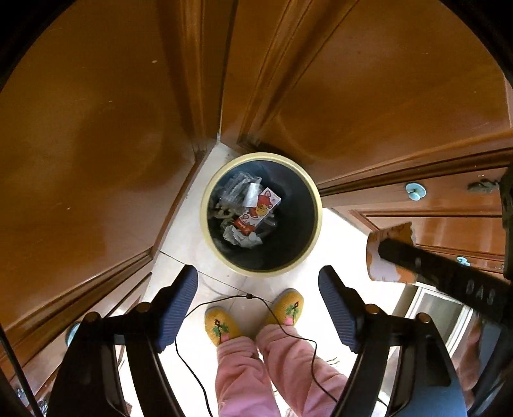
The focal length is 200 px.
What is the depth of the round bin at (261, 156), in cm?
39.0
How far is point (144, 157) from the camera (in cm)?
18.4
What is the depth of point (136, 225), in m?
0.26
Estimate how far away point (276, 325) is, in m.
0.58
